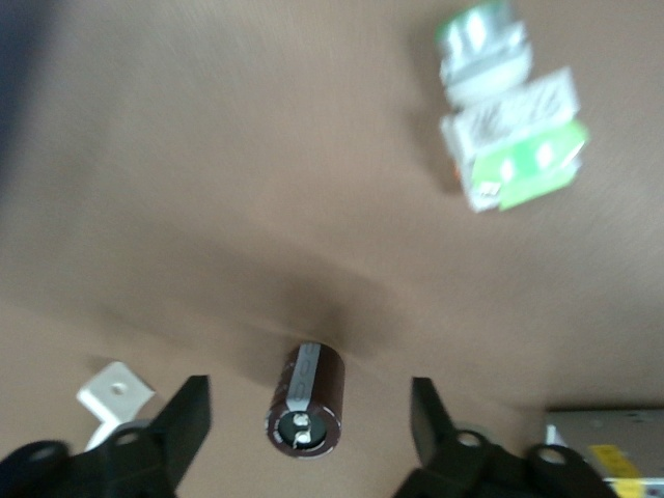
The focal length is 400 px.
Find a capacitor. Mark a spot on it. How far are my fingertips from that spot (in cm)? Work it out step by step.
Where the fingertips would meet: at (310, 405), depth ≈ 16.4 cm
Capacitor: at (303, 420), depth ≈ 15.3 cm
Forward = object depth - fingertip depth = 15.3 - 16.4 = -1.1 cm
Right of the fingertips ≈ -0.2 cm
Down from the fingertips ≈ 0.2 cm
Straight-line distance = sqrt(forward^2 + right^2 + down^2) = sqrt((-1.1)^2 + (-0.2)^2 + 0.2^2) = 1.1 cm
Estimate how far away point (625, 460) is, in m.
0.16
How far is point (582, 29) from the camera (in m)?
0.14
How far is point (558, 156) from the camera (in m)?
0.13
